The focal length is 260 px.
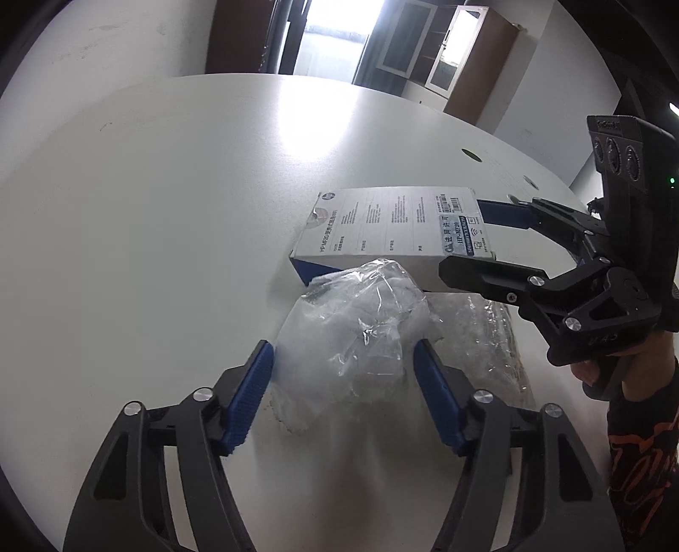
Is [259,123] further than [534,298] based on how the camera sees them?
Yes

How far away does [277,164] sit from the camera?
25.8 cm

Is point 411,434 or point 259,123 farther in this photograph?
point 259,123

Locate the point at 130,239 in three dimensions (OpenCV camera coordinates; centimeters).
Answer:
(-16.6, -3.4, 15.2)

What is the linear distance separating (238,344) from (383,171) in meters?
0.269

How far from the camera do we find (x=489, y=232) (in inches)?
11.51

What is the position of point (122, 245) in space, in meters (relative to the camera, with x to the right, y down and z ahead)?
(-0.170, -0.028, 0.147)

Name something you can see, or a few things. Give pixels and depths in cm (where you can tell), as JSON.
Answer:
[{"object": "white printed box", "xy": [395, 229], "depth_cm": 15.2}, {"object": "white table", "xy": [170, 212], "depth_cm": 17.9}, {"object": "crumpled clear plastic bag", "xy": [352, 340]}, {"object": "cabinet", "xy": [467, 72]}]

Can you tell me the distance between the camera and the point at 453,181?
35.9 centimetres

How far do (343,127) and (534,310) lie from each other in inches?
15.93

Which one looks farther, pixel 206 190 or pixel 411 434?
pixel 206 190

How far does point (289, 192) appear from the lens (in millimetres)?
230

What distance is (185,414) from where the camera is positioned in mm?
61

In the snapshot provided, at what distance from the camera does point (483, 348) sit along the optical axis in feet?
0.552

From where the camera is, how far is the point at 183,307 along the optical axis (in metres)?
0.137

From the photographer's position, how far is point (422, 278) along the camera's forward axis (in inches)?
5.70

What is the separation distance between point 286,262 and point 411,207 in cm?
9.3
